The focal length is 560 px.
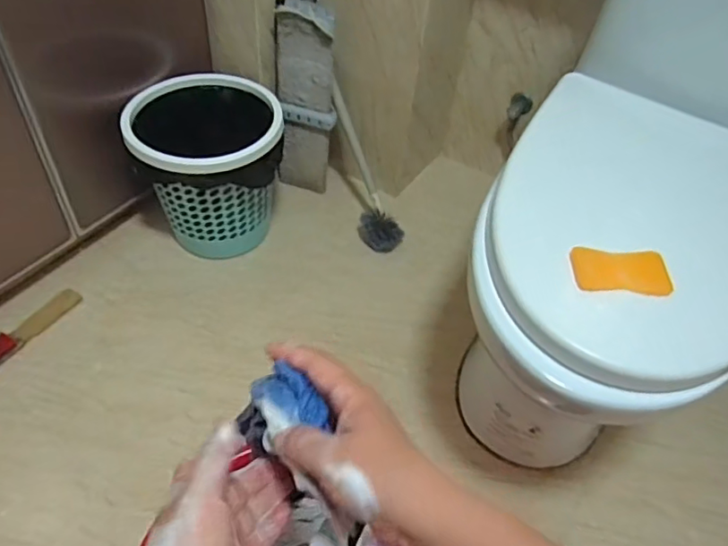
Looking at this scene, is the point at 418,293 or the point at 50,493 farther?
the point at 418,293

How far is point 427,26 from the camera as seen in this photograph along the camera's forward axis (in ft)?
3.130

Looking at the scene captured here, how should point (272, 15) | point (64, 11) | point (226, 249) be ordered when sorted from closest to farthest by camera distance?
point (272, 15), point (226, 249), point (64, 11)

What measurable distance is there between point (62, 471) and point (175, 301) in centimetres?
32.6

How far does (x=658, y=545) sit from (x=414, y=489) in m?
0.660

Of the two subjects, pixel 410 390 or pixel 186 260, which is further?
pixel 186 260

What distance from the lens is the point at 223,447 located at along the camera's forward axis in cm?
34.7

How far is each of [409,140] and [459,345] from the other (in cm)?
44.4

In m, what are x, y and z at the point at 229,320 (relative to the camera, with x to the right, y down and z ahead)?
(-0.243, 0.086, 1.028)

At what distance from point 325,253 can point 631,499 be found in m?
0.685

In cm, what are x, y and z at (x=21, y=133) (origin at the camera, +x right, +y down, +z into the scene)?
(-52.0, -21.2, 85.2)

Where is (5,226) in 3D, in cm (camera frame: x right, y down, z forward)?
(-57.9, -7.6, 91.8)

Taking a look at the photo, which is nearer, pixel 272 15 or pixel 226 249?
pixel 272 15

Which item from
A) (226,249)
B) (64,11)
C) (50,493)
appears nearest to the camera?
(50,493)

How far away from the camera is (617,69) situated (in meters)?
0.888

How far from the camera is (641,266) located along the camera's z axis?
1.939ft

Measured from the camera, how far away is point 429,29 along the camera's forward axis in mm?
962

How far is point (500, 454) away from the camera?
876mm

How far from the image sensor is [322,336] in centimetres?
101.7

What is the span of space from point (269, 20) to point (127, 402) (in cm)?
70.6

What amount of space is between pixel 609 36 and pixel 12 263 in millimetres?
1060

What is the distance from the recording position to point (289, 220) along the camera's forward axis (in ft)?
3.897

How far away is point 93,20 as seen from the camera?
129.3 cm
